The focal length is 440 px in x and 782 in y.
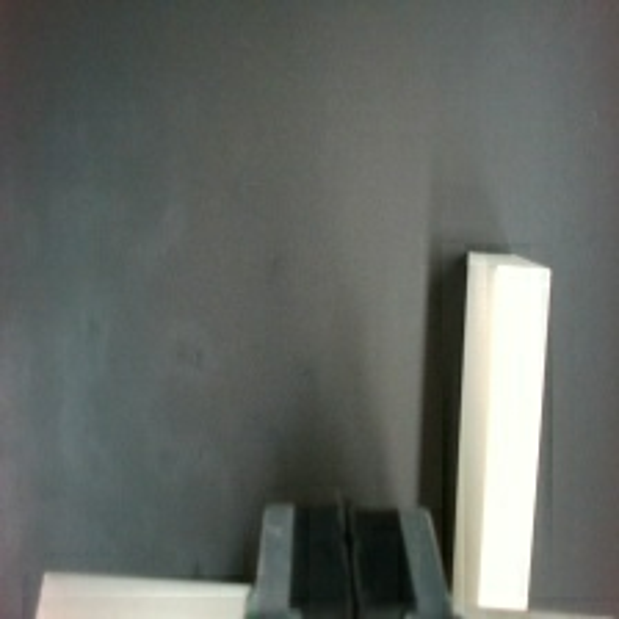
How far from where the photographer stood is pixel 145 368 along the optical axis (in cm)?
19.8

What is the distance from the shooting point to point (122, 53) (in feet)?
0.610

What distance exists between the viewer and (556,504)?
0.209 metres

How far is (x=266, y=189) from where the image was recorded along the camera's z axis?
0.630 ft

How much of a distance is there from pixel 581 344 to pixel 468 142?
0.075 m

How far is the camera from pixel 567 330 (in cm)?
20.1

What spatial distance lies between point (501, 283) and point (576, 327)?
6.0 cm

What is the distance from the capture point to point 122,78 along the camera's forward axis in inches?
7.35

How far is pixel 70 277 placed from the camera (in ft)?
0.636

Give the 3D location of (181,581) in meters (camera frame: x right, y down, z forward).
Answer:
(-0.063, 0.074, 0.208)

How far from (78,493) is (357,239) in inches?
5.69

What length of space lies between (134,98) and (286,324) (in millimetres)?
85

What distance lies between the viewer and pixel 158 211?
0.630 feet

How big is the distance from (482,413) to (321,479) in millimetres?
73

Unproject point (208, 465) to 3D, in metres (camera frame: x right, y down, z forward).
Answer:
(-0.049, 0.042, 0.203)

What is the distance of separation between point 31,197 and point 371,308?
0.152m

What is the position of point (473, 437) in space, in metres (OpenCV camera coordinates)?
(0.068, 0.032, 0.186)

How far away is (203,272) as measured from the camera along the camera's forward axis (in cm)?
19.5
